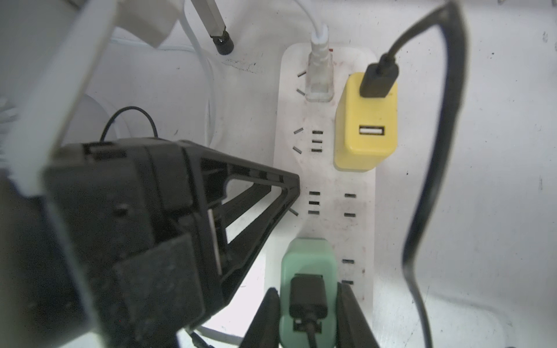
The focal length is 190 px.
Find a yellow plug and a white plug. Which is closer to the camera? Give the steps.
Yellow plug: pixel (366, 131), depth ≈ 9.6 cm
White plug: pixel (320, 91), depth ≈ 14.3 cm
Compare the depths: 9.6 < 14.3
Closer to the camera: yellow plug
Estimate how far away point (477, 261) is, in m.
0.16
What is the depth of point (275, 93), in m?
0.18
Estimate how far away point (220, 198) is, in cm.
8.5
